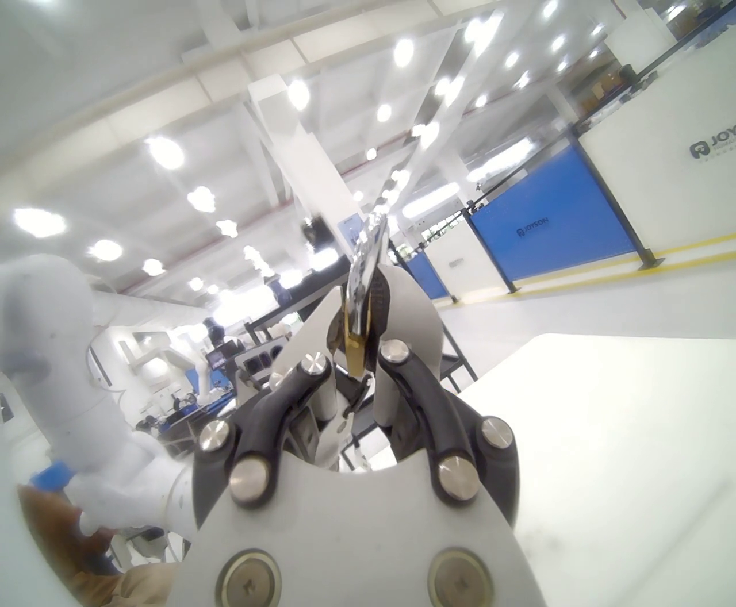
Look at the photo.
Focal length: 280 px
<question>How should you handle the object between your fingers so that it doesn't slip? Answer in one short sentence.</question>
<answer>Keep a firm, steady grip on it and move slowly, since its smooth surface could slide.</answer>
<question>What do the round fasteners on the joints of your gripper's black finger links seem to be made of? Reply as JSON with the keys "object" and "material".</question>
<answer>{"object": "round fasteners on the finger links", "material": "metal"}</answer>
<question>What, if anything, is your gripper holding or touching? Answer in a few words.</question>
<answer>A shiny silver and gold-coloured metal object, likely a padlock</answer>
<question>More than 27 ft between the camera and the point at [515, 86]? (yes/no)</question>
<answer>No</answer>
